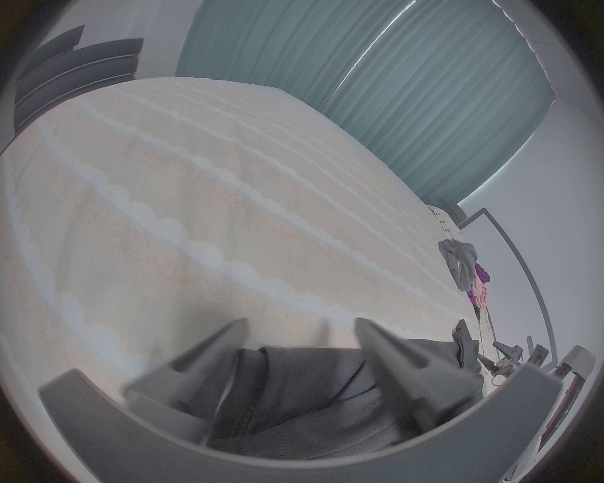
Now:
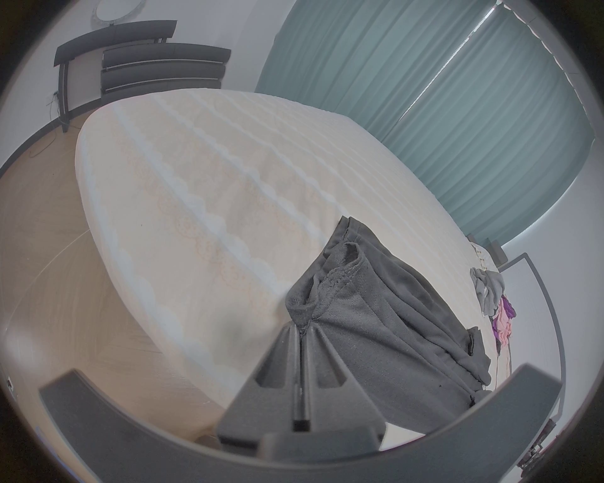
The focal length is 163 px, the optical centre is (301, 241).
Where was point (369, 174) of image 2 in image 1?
[304, 160]
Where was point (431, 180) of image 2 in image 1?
[379, 146]
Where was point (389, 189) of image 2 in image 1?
[337, 177]
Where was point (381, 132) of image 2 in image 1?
[319, 102]
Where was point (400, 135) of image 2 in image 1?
[341, 103]
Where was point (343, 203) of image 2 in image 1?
[249, 256]
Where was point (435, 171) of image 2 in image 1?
[383, 137]
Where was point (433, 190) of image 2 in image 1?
[383, 158]
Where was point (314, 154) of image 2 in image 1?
[195, 154]
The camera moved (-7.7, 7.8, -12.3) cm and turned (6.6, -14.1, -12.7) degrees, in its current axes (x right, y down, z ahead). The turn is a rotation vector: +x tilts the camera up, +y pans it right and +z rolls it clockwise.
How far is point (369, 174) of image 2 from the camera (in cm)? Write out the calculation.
Same point in image 1: (304, 160)
Lens distortion: too large to triangulate
Depth by eye ≈ 38.7 cm
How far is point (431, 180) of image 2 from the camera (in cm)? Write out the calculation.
Same point in image 1: (379, 146)
Lens distortion: too large to triangulate
Depth by eye ≈ 121.3 cm
